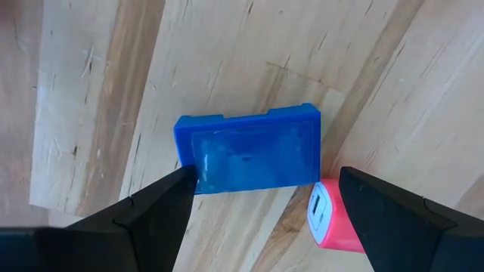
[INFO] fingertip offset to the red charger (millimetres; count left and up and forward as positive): (-31, -23, -9)
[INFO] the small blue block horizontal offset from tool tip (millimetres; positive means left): +6
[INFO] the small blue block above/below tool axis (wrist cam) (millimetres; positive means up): +13
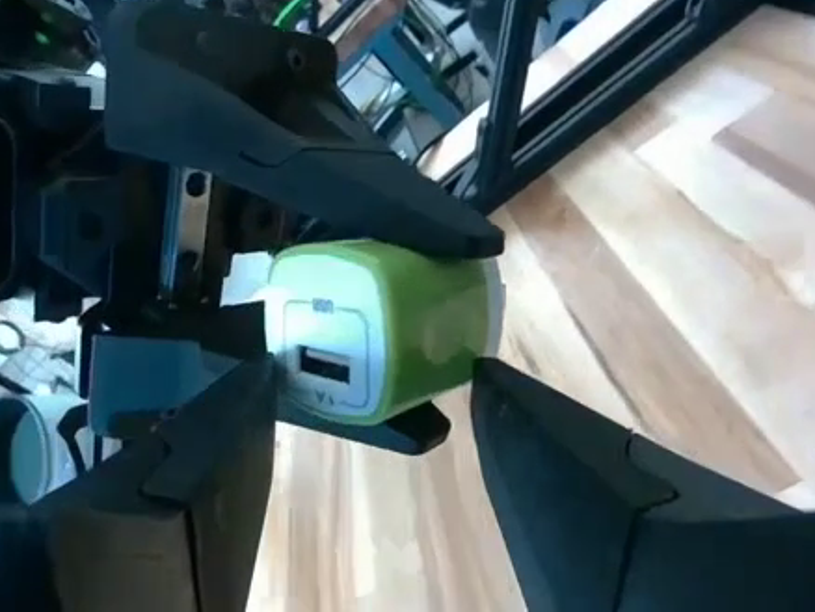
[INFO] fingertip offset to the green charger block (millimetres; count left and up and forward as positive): (+2, +20, -13)
